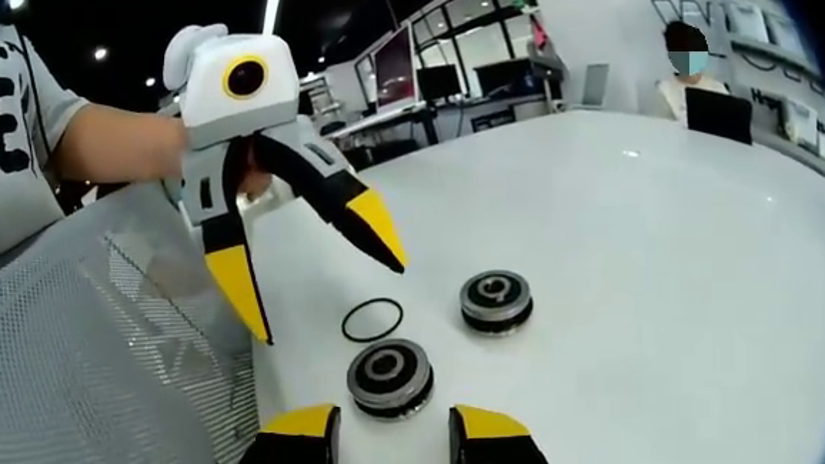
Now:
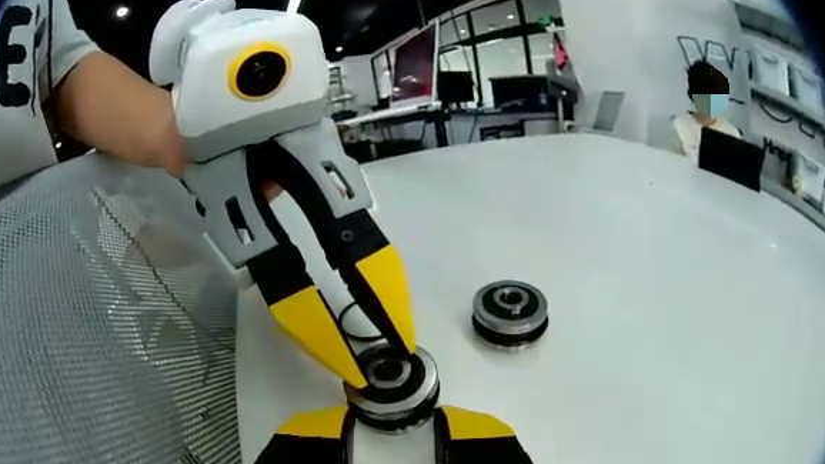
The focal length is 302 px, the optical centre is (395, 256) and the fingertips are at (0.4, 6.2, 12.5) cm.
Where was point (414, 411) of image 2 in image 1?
[411, 399]
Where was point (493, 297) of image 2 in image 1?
[477, 288]
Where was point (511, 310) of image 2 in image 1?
[495, 298]
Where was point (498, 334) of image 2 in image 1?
[485, 322]
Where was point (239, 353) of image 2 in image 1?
[255, 368]
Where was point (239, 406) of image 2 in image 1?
[259, 415]
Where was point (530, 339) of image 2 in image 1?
[517, 322]
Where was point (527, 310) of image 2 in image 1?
[510, 296]
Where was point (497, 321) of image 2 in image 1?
[481, 311]
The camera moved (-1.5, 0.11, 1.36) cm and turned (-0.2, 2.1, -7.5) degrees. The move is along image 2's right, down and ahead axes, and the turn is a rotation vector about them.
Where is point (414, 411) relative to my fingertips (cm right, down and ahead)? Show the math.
Match in image 1: (411, 399)
Lens distortion: too large to triangulate
Depth ≈ 10.9 cm
Right of the camera ≈ 0.8 cm
Down from the camera ≈ 6.2 cm
Offset = (right, down, depth) − fingertips = (0.8, 6.2, 10.9) − (0.4, 6.2, 12.5) = (0.4, 0.0, -1.6) cm
If I closed now, would that point be between the fingertips? yes
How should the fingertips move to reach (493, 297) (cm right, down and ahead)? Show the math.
Match in image 1: (477, 288)
Lens distortion: small
With the camera's turn undone = (477, 288) rotated by (0.2, -2.1, 7.5) degrees = (460, 296)
Disparity in x = 460 − 493 = -33 px
Pixels from centre = 460 − 395 = 65 px
Depth = (focal length × move right − pixels from centre × move ahead) / disparity = (302 × (-1.5) − 65 × 1.36) / (-33) = (-453 − 88.4) / (-33) = -541.4 / (-33) = 16.4 cm
Right of the camera ≈ 5.5 cm
Down from the camera ≈ 2.4 cm
Offset = (right, down, depth) − fingertips = (5.5, 2.4, 16.4) − (0.4, 6.2, 12.5) = (5.1, -3.8, 3.9) cm
If I closed now, would that point be between the fingertips? no
